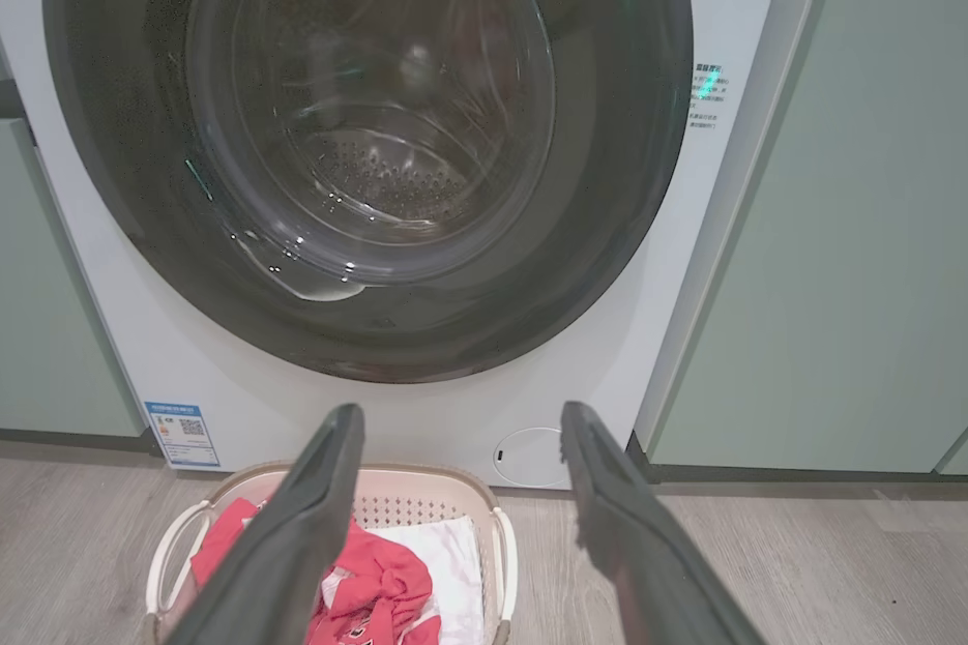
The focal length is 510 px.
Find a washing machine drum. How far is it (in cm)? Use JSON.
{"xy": [381, 164], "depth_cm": 47.0}
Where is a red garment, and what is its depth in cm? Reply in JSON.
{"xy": [358, 627], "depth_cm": 43.2}
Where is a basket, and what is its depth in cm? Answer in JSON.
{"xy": [409, 495], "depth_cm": 56.9}
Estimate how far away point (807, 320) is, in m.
0.539
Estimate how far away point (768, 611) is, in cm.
59.9
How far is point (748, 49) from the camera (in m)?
0.387
